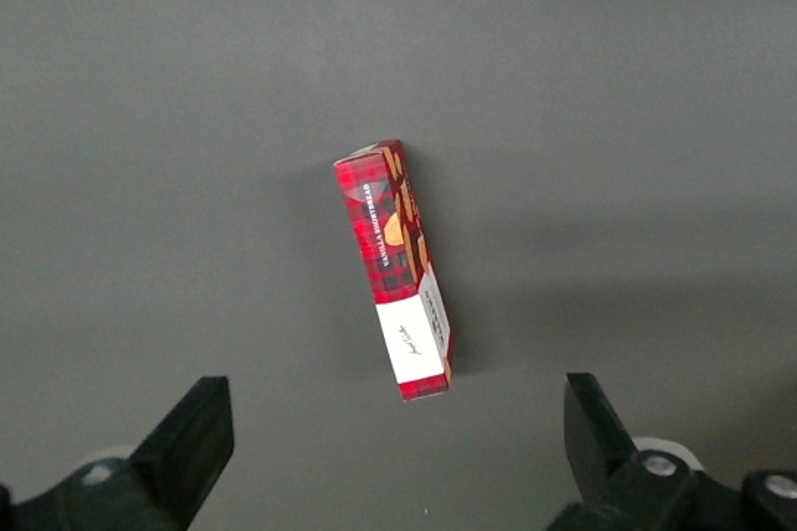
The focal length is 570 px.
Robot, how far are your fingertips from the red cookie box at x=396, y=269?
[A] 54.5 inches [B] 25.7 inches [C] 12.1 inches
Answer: C
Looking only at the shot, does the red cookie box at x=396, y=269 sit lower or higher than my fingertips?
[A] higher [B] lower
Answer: A
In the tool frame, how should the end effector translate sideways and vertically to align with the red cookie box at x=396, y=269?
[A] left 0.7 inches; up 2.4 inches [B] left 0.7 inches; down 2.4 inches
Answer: B
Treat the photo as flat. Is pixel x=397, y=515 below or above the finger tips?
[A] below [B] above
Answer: A
